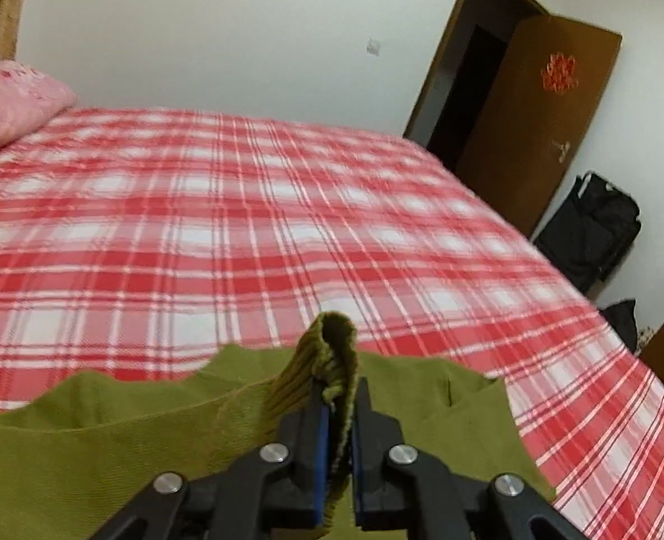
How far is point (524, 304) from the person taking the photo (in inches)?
21.98

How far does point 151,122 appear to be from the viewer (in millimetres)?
819

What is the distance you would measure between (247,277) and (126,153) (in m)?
0.462

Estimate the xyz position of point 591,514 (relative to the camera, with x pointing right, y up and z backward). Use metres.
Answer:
(0.291, -0.264, -0.223)

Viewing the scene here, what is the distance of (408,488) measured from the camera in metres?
0.067

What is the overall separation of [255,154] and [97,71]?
53.47 inches

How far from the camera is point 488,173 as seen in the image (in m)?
2.540

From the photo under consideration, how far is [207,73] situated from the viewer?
1543 millimetres

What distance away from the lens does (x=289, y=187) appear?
2.156 feet

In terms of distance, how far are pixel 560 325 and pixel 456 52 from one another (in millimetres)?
4137

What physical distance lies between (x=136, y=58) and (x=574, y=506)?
7.003 feet

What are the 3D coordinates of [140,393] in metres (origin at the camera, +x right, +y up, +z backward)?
(-0.155, -0.095, -0.231)

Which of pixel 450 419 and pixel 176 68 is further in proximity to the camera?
pixel 176 68

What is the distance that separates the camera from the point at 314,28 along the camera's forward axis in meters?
1.623

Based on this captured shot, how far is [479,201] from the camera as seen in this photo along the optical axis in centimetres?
101.1

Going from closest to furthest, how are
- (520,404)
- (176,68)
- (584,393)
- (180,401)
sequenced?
(180,401)
(520,404)
(584,393)
(176,68)

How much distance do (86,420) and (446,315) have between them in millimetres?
430

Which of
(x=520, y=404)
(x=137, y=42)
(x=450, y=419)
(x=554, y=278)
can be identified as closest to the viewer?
(x=450, y=419)

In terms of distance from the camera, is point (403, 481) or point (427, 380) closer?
point (403, 481)

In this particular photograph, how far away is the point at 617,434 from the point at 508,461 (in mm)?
270

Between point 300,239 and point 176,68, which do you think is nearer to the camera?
point 300,239

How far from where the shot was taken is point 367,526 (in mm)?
63

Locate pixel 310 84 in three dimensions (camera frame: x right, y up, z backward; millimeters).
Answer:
(-134, 1113, -1838)
